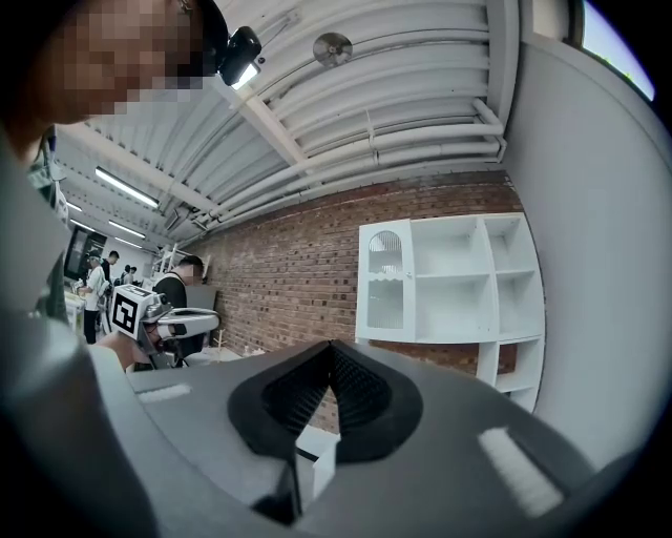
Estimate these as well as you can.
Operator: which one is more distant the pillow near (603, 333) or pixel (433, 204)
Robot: can't see any pillow
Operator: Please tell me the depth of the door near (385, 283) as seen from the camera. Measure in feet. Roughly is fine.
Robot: approximately 3 ft
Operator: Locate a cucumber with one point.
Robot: no cucumber in view
